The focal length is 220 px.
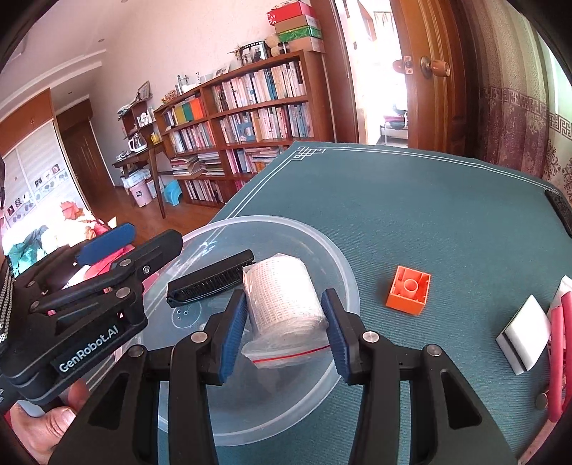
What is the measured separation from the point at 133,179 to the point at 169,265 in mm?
2935

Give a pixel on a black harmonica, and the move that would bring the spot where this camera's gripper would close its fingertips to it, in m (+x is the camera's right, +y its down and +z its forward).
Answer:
(211,279), offset (-0.068, 0.002, 0.067)

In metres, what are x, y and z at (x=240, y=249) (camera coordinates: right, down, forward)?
(-0.047, 0.012, 0.245)

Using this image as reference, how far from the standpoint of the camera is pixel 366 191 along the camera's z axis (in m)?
0.301

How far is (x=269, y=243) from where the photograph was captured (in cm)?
23.4

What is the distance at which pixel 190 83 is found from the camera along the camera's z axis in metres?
1.419

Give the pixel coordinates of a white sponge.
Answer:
(526, 336)

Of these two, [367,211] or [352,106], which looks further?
[352,106]

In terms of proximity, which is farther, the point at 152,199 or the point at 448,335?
the point at 152,199

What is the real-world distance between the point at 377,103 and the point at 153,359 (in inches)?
128.69

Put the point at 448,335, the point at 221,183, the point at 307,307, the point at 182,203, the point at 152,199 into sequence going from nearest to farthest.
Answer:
the point at 307,307 → the point at 448,335 → the point at 221,183 → the point at 182,203 → the point at 152,199

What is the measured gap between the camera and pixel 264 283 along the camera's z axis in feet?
0.339

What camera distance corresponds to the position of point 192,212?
2.030 meters

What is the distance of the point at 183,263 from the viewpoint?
237 mm

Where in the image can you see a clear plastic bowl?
(343,271)

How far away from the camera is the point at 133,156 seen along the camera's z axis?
1.834 meters

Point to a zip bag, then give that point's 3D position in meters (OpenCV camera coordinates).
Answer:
[282,297], at (0.000, 0.026, 0.096)

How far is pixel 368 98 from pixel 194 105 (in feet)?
6.229

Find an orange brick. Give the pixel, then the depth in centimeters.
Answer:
[409, 290], 15.5 centimeters

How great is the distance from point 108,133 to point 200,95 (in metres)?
3.043

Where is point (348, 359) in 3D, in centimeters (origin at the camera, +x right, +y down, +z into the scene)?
(2.3, 4.2, 6.6)

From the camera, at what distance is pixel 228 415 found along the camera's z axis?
4.63 inches
